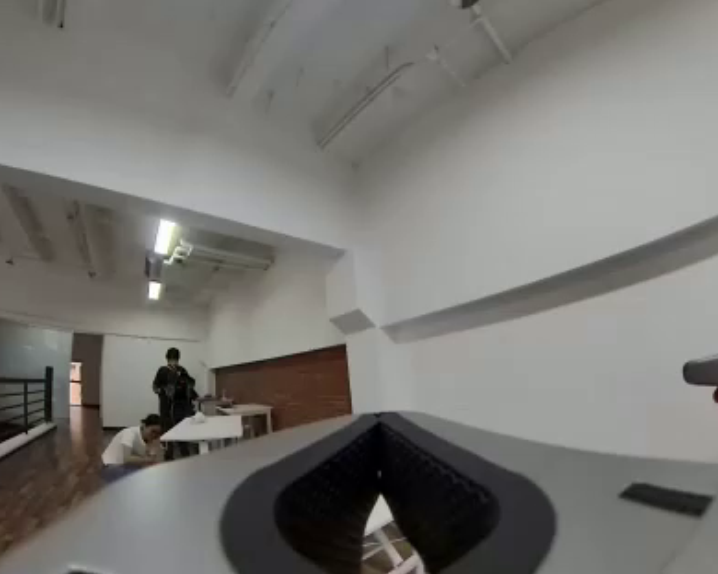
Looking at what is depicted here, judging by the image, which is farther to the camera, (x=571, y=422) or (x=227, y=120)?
(x=227, y=120)

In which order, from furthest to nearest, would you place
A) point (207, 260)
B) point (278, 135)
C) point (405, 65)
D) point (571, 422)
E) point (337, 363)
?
1. point (207, 260)
2. point (337, 363)
3. point (278, 135)
4. point (405, 65)
5. point (571, 422)

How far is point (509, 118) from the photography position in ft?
4.66

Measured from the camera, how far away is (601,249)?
1.07m

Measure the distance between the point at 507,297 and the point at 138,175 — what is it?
217.2 cm

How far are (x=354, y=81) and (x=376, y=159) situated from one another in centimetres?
64.1

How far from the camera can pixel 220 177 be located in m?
1.56

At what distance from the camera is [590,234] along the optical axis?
43.59 inches

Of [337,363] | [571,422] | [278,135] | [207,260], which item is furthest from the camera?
[207,260]

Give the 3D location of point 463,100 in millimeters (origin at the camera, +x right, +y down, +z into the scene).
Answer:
(730, -1312, 1662)

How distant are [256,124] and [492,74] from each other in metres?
1.70

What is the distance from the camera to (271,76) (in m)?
1.65

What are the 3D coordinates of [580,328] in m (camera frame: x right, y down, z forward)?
(1.149, 0.218, 1.211)

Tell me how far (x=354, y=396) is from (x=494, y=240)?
1.48 meters

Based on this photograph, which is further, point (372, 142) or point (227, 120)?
point (372, 142)

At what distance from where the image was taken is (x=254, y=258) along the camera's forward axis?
10.949 ft

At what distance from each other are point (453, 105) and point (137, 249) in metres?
4.10

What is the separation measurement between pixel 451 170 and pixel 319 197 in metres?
1.00

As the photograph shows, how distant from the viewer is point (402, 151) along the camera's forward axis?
6.562 feet

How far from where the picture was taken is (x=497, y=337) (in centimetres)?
151.6

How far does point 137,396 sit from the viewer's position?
369.1 cm

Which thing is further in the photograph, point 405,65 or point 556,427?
point 405,65

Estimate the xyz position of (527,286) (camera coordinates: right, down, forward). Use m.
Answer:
(0.882, -0.003, 1.327)
